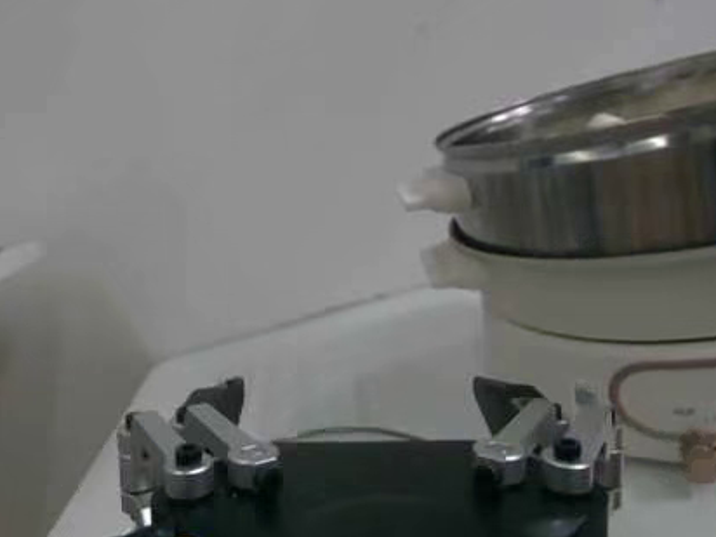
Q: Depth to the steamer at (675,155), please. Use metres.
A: Approx. 0.29 metres
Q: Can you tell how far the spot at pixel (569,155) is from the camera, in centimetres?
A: Approx. 31 centimetres
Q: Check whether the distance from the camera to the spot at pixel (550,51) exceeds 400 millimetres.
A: Yep
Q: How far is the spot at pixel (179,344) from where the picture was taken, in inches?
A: Approx. 31 inches
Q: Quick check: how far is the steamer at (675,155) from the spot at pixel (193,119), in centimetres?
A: Approx. 57 centimetres
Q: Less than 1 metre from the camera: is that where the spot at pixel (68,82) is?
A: Yep
